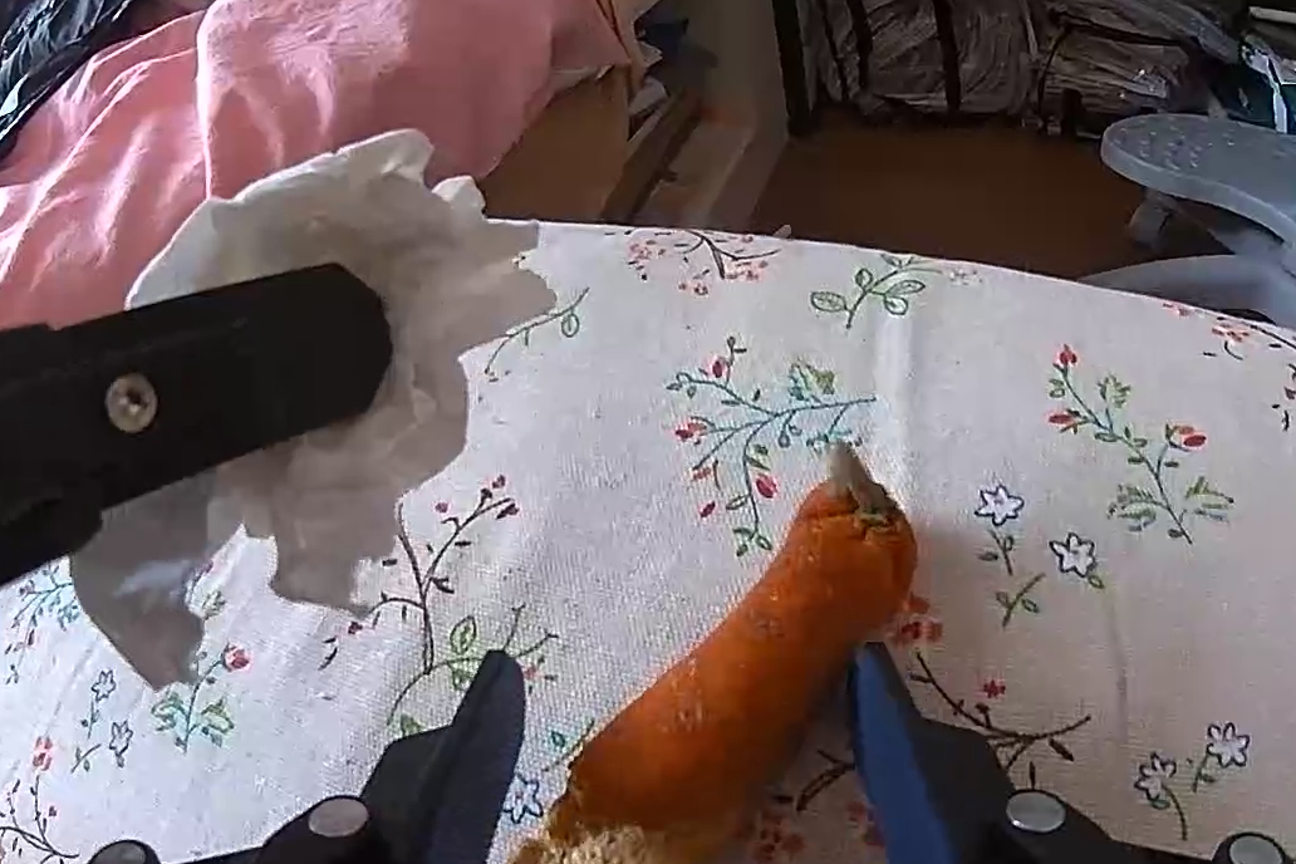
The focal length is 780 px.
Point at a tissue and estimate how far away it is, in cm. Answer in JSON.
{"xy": [417, 408], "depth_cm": 9.4}
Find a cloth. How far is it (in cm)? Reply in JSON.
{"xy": [1188, 592], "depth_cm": 12.2}
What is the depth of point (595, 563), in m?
0.15
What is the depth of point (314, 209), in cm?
8.6
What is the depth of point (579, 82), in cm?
49.3
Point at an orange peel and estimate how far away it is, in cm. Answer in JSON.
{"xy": [711, 717], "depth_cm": 10.8}
